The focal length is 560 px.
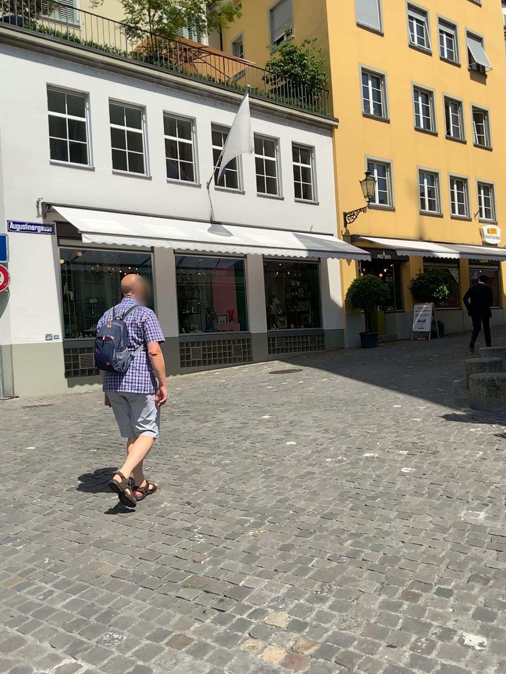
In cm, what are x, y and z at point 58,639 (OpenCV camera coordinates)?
(-83, 130, 239)

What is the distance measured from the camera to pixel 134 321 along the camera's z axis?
3.96 metres

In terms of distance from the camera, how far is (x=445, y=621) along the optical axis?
7.74 feet

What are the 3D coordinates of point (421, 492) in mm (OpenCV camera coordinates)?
(1159, 1089, 3885)

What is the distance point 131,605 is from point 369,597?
3.60 feet

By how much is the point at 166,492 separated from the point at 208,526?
789 millimetres

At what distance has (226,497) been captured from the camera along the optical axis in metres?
3.97

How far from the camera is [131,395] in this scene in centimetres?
405

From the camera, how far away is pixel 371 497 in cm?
381

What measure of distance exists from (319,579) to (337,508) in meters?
0.92

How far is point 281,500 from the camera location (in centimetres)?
385

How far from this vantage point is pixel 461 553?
2977 millimetres

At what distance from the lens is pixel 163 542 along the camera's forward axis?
3314mm

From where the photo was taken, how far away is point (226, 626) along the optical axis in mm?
2412

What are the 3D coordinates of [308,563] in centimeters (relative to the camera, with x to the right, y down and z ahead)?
(28, 119, 293)
